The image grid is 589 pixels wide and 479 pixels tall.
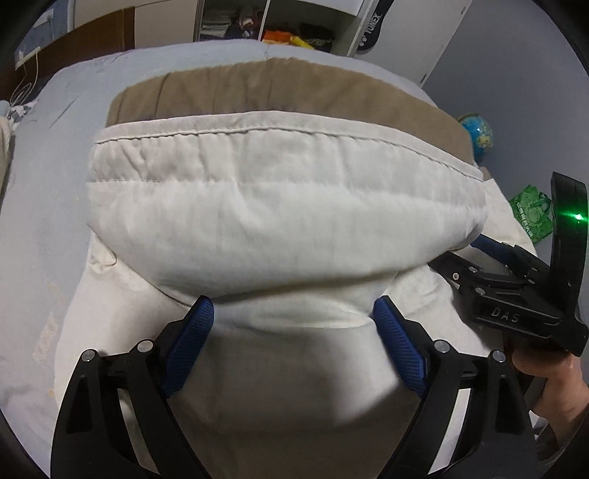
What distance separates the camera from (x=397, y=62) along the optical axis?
1.362m

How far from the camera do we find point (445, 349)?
6.2 centimetres

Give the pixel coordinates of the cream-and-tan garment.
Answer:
(280, 220)

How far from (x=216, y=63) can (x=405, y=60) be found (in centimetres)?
191.0

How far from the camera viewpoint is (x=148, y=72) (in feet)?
1.071

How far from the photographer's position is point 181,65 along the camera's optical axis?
35.7 cm

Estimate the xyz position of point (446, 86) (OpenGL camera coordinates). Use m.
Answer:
(1.311, 1.331, -1.274)

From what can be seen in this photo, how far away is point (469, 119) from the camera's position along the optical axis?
0.924 metres

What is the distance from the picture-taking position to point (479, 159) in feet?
3.406

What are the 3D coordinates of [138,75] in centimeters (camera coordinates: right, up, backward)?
(-35.4, 37.7, -31.6)

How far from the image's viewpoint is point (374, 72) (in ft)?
1.890

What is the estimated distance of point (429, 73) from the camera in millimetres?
1408
